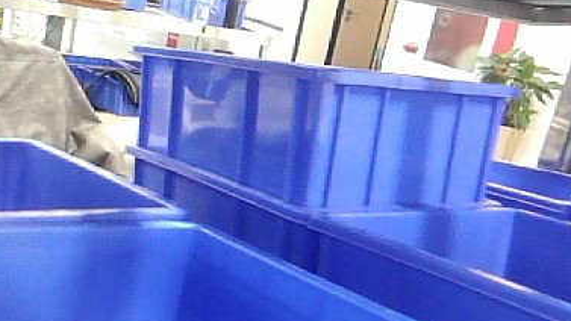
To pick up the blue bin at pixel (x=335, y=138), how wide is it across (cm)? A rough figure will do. 16 centimetres
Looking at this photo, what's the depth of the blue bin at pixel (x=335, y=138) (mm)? 833 millimetres
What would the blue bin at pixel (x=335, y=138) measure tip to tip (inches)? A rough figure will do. 19 inches
